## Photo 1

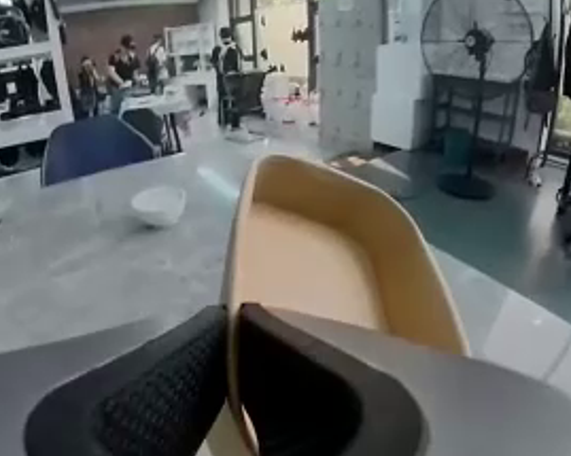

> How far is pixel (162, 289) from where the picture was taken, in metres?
Around 0.43 m
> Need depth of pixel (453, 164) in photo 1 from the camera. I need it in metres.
Around 2.60 m
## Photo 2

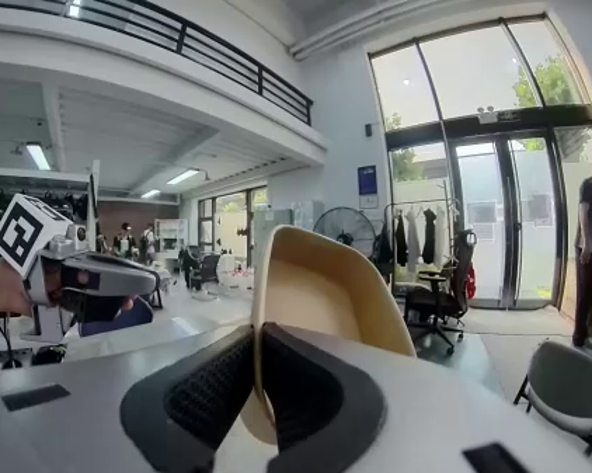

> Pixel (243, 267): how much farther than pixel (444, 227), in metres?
Around 2.56 m
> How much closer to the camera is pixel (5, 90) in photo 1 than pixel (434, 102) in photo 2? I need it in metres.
1.26 m
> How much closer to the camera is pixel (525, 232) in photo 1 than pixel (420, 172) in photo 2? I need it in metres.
1.15 m
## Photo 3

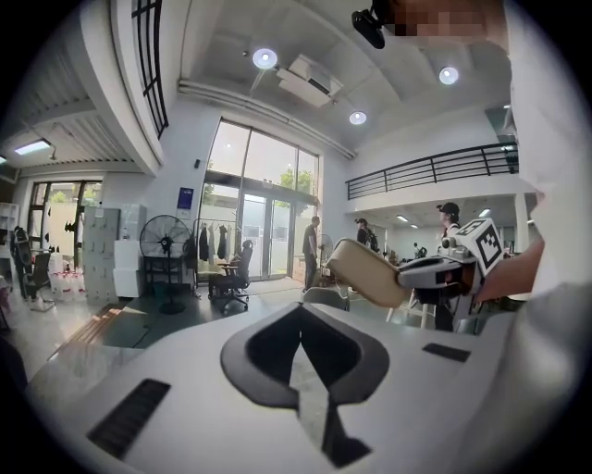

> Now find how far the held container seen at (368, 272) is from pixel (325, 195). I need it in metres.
Around 4.48 m
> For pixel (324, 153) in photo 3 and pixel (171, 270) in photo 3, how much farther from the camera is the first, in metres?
Around 2.33 m
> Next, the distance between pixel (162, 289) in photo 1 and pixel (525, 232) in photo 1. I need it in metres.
Around 2.11 m
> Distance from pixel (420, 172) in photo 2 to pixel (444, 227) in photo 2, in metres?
Around 0.94 m
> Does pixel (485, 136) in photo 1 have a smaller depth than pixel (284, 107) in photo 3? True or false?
True
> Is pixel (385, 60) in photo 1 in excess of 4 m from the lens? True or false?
False
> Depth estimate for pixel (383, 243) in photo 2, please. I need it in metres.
Around 3.06 m
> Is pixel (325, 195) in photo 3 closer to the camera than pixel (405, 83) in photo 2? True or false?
False
